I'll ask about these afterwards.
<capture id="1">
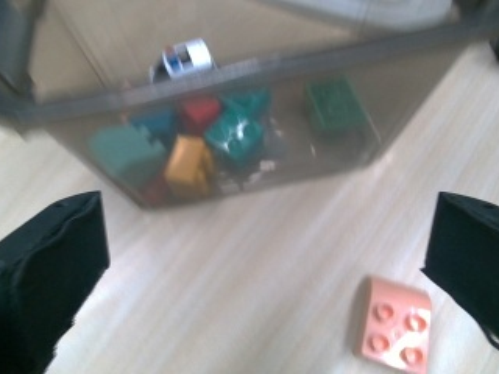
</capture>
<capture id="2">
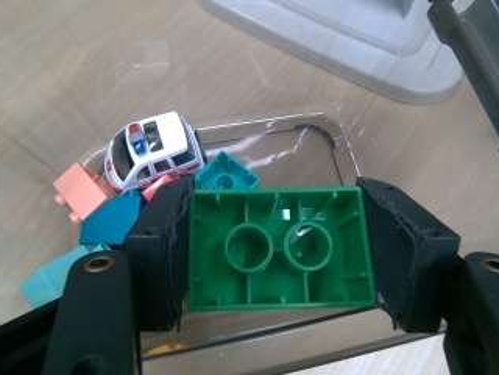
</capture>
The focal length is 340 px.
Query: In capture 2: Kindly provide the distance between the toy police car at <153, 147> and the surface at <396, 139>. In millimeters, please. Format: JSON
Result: {"result_mm": 177}
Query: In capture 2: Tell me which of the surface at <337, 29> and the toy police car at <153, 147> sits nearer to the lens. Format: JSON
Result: {"result": "toy police car at <153, 147>"}
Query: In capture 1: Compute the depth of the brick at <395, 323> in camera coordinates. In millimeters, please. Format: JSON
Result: {"result_mm": 181}
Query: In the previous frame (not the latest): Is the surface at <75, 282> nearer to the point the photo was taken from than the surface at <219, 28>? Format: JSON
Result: {"result": true}
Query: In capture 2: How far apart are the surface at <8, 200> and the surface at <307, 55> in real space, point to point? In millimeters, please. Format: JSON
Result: {"result_mm": 248}
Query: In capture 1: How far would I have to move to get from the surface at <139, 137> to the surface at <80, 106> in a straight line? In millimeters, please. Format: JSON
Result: {"result_mm": 35}
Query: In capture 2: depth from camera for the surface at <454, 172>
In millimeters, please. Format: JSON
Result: {"result_mm": 246}
